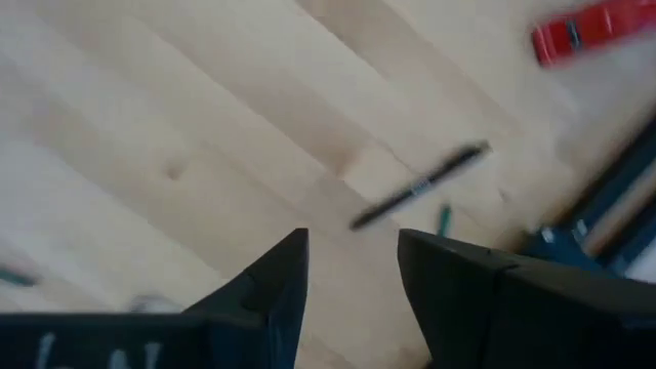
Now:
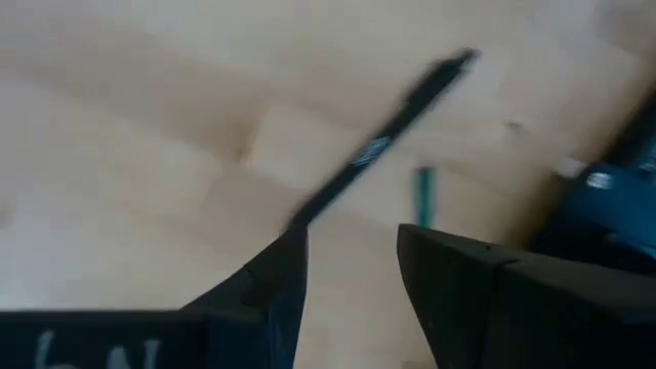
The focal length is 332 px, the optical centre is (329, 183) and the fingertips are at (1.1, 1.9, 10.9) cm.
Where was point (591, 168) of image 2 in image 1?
[545, 228]
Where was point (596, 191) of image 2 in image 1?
[546, 242]
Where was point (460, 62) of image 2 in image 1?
[478, 151]
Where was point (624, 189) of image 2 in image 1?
[562, 248]
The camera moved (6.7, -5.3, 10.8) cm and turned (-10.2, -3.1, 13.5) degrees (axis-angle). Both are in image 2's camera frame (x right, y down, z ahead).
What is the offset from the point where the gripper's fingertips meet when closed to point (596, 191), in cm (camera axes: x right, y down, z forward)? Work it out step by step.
Same point in image 1: (546, 242)
Lens distortion: small
Corrected for the turn = (546, 242) rotated by (10.2, 3.1, -13.5) degrees = (573, 128)
Parallax in y = 128 − 191 = -63 px
Pixels from centre = 128 − 183 = -55 px
Depth = (focal length × move down − pixels from centre × move ahead) / parallax = (332 × (-5.3) − (-55) × 10.8) / (-63) = (-1759.6 − (-594)) / (-63) = -1165.6 / (-63) = 18.5 cm
Right of the camera ≈ 15.1 cm
Down from the camera ≈ 0.4 cm
From the fingertips = (right, down, depth) − fingertips = (15.1, 0.4, 18.5) − (1.1, 1.9, 10.9) = (14.0, -1.5, 7.6) cm
Between the fingers? no
